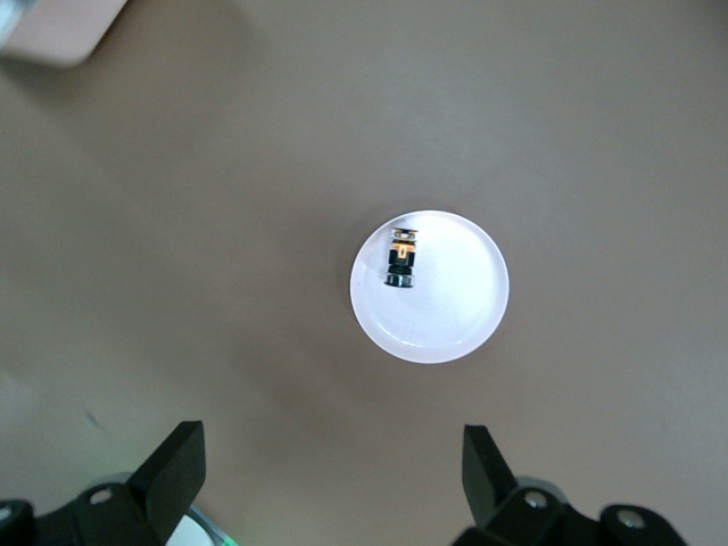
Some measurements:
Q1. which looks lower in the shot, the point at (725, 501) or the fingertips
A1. In the shot, the point at (725, 501) appears lower than the fingertips.

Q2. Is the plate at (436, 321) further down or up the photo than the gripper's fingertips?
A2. The plate at (436, 321) is further up in the photo.

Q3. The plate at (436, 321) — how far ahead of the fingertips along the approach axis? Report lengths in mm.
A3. About 373mm, forward only.

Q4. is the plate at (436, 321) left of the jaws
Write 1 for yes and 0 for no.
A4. 0

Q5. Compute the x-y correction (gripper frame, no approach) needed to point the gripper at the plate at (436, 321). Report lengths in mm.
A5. Go 99mm to the right and 41mm down.

